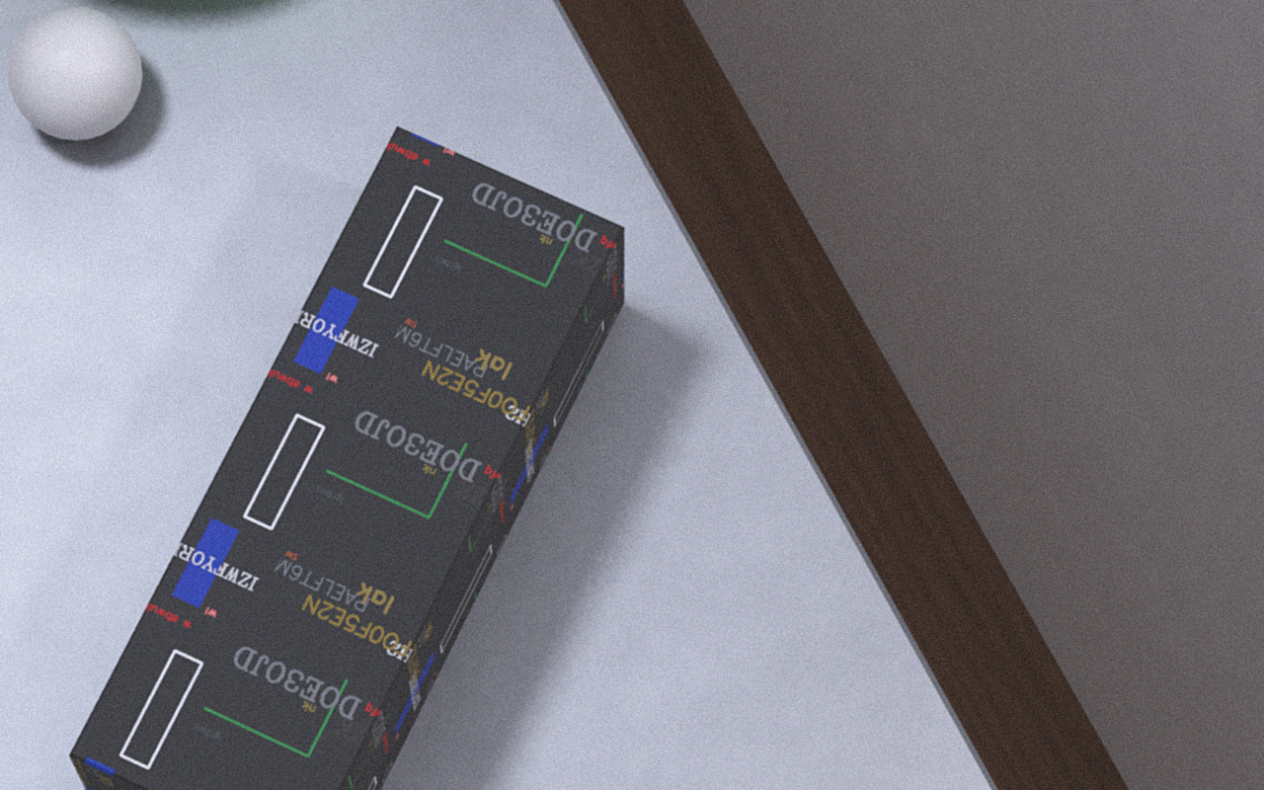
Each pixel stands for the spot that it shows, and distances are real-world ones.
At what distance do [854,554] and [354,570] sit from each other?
16.0cm

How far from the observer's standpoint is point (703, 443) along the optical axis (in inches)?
54.97

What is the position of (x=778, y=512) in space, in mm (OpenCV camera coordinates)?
(43, 34, 1390)

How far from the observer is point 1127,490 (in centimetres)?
205.1

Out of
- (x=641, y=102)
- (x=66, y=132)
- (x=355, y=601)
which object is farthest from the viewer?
(x=641, y=102)

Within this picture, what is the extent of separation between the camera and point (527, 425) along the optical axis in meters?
1.33

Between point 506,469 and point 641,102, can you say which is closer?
point 506,469

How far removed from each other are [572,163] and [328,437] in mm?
144

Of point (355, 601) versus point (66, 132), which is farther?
point (66, 132)

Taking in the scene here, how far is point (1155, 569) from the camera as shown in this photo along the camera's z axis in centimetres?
206.9

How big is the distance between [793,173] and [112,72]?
1035 mm

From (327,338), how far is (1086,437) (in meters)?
0.80

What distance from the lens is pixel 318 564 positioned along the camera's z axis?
1.31m

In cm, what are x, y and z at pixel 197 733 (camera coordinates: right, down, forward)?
(-11.9, 9.3, 129.9)

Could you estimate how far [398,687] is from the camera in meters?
1.31

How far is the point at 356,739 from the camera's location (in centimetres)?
129.9

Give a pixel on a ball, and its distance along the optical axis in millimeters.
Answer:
[74, 73], 1391 millimeters

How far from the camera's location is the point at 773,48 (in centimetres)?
230.9
